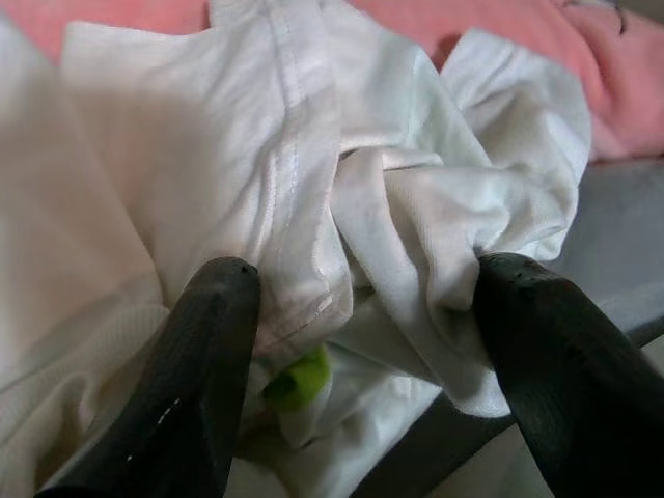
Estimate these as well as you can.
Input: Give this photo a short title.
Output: Gripper over crumpled white fabric
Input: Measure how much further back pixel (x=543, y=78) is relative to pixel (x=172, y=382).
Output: ~10.2 centimetres
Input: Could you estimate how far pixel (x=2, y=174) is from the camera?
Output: ~9.9 centimetres
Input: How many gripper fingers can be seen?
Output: Two
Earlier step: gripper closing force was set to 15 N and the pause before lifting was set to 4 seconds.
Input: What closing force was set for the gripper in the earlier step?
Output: 15 N
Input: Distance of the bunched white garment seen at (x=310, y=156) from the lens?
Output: ~10.2 centimetres
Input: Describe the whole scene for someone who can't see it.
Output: Two black gripper fingers reach up from the bottom of the view against a heap of crumpled white fabric. Soft pink material lies behind the heap, and a small bright green patch shows among the folds. A dark grey surface is visible on the right.
